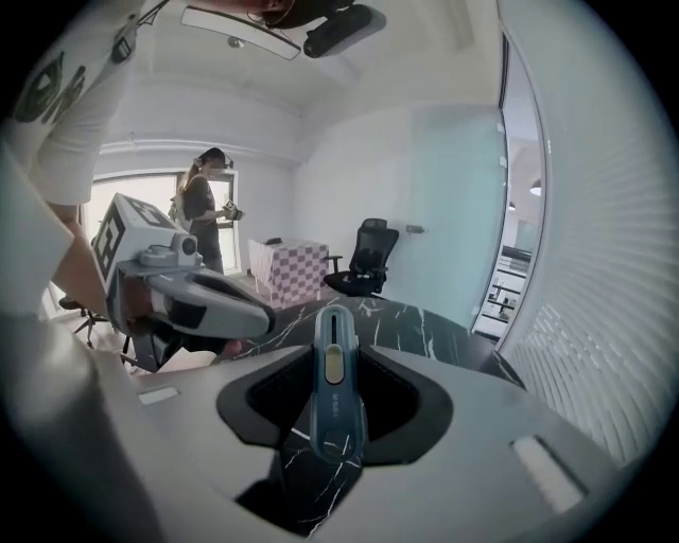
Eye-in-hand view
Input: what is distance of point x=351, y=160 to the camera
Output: 2031 millimetres
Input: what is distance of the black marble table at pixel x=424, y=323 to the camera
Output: 471 millimetres
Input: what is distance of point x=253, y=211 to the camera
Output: 2678 millimetres
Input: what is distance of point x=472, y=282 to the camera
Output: 1395 millimetres
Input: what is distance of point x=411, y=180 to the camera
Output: 1595 millimetres
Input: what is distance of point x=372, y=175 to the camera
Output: 1875 millimetres
